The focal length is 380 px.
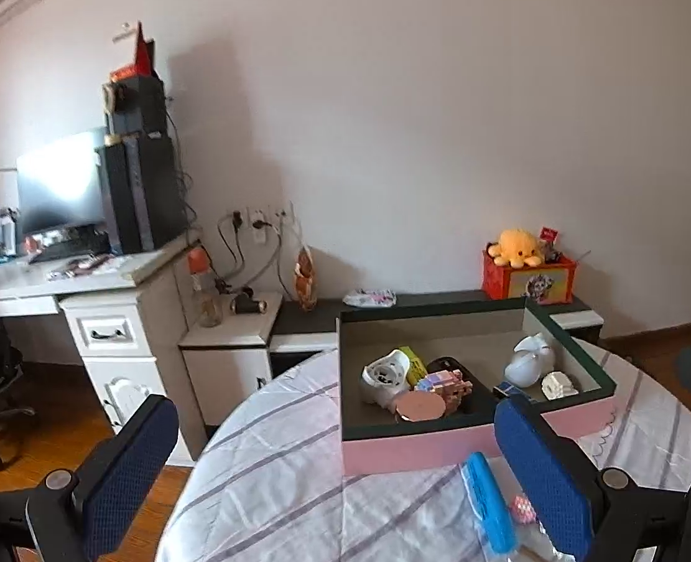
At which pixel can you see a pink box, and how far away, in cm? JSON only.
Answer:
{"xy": [466, 447], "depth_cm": 30.7}

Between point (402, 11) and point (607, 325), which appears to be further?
point (607, 325)

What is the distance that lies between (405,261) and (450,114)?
1.901 ft

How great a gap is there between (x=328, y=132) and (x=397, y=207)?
1.211 feet

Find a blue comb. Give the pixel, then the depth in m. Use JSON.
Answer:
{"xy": [488, 503], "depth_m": 0.248}

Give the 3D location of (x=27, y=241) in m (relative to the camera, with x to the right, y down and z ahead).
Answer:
(-1.502, -0.194, 1.344)

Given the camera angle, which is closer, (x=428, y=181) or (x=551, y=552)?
(x=551, y=552)

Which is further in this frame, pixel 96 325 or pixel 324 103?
pixel 324 103

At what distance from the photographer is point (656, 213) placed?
4.508 feet

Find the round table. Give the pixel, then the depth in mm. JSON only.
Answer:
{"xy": [342, 561], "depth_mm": 226}

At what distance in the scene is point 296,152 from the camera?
4.312 feet

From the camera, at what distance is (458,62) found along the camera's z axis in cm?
120.9

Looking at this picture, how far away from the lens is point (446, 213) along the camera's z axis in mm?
1390

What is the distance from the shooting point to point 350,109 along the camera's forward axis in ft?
4.160

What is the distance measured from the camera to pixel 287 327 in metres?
1.283

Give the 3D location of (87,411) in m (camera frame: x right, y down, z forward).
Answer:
(-1.169, 0.591, 1.380)

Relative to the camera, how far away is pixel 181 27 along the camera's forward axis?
114.2 centimetres

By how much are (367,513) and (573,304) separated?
1306 millimetres

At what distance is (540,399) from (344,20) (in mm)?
1351

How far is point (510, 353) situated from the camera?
0.474m
